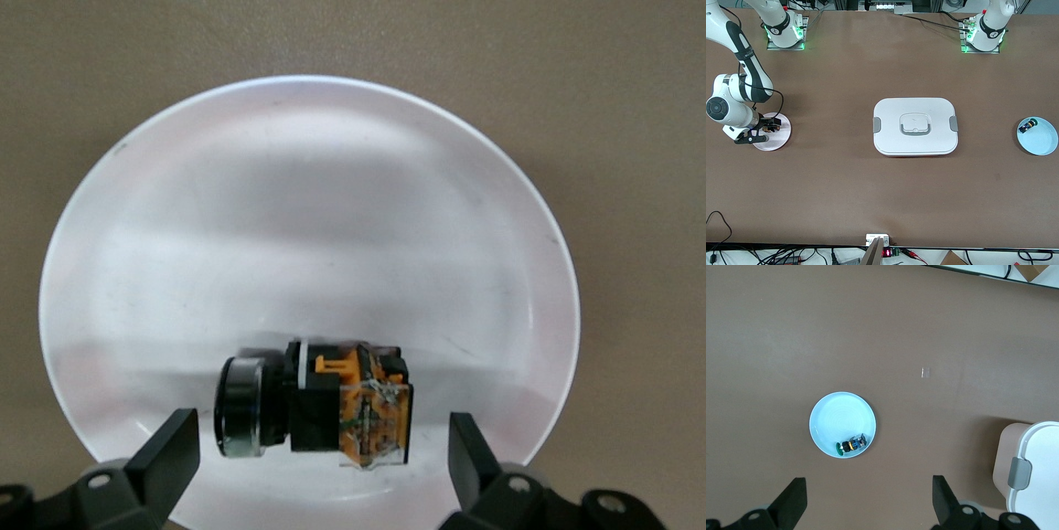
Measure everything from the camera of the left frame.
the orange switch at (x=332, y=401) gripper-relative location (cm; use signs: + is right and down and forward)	0, -2, -2
